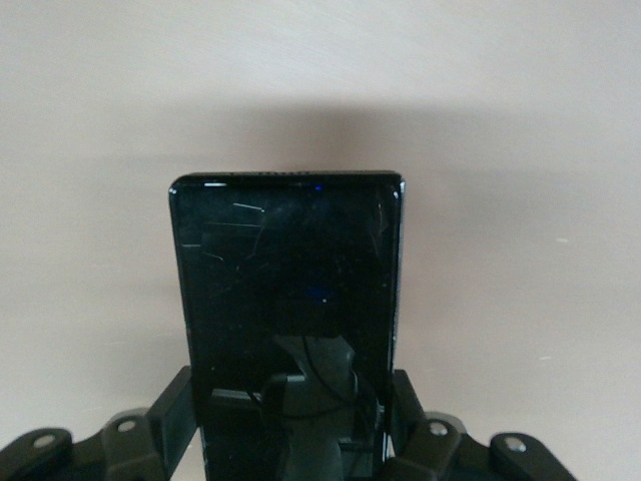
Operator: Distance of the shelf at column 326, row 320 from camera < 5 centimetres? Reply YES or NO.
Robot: not found
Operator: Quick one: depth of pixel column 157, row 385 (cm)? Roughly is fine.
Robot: 26 centimetres
